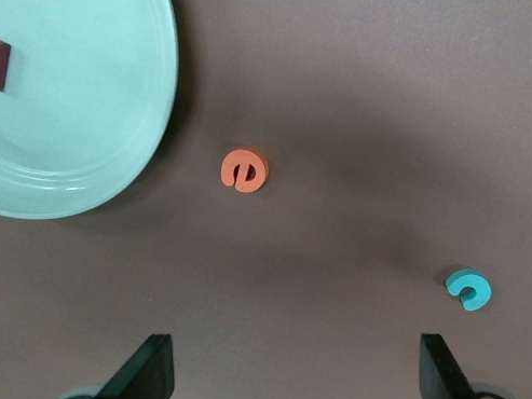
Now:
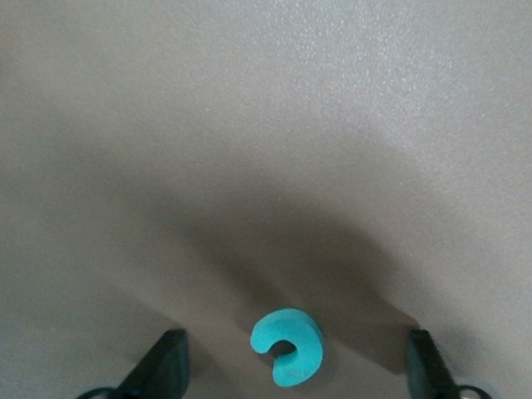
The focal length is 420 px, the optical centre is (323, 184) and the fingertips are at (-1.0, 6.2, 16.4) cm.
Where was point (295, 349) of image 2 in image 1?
[474, 290]
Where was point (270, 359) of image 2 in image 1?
[458, 297]
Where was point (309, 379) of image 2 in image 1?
[484, 305]
